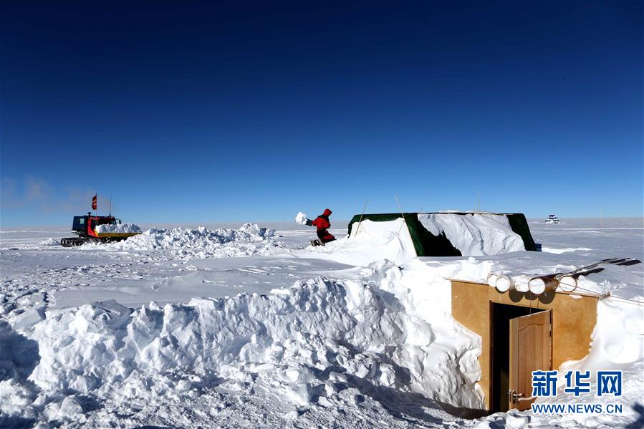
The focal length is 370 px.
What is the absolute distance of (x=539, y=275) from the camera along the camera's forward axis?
642cm

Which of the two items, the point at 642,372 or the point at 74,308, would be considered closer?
the point at 642,372

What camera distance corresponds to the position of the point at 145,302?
6.38 m

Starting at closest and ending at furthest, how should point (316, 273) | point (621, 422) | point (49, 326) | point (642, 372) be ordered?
point (621, 422) → point (642, 372) → point (49, 326) → point (316, 273)

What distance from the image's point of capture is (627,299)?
18.0ft

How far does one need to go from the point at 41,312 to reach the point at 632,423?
7.52 meters

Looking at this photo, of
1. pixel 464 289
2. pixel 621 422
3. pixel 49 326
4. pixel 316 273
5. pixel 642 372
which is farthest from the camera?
pixel 316 273

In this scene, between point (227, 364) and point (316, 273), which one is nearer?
point (227, 364)

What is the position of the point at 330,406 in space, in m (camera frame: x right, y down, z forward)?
(0.11, 2.38, 4.52)

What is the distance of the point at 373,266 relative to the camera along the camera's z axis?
8.90 metres

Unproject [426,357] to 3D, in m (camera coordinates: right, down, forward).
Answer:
(1.87, 2.57, 6.55)

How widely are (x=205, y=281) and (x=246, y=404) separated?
392cm

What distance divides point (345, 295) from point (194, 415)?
11.8 feet

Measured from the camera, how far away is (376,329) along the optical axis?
22.1ft

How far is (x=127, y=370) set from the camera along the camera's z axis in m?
4.84

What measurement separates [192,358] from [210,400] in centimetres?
95

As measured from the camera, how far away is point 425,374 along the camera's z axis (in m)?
6.28

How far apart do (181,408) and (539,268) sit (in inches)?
256

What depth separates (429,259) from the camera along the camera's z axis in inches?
368

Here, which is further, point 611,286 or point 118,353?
point 611,286

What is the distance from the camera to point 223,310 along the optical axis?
19.5ft

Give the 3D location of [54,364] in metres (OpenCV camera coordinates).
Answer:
(-3.42, 1.91, 4.67)

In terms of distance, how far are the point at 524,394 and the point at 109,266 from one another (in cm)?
1076
